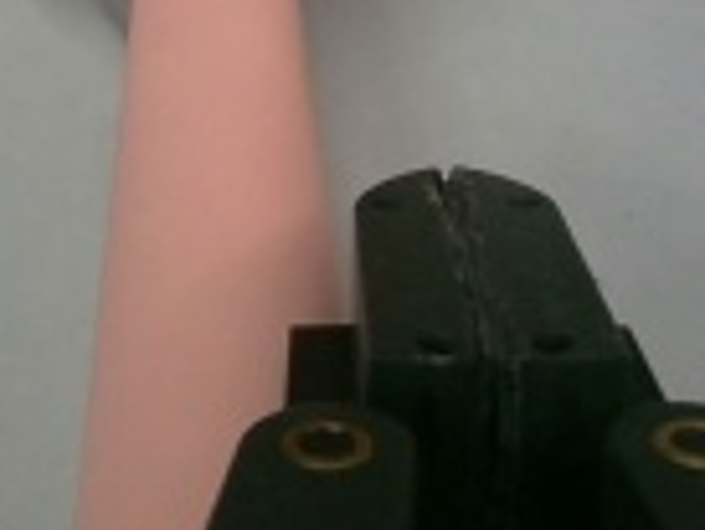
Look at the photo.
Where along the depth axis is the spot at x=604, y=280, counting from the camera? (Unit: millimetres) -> 130 millimetres
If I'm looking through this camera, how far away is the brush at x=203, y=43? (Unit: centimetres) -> 10.3 centimetres
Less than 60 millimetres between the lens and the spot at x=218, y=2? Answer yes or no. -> No
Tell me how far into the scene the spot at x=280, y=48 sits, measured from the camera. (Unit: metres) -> 0.103 metres
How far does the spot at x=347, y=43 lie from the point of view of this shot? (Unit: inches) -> 5.7 inches
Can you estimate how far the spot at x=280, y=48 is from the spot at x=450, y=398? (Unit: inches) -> 1.6 inches
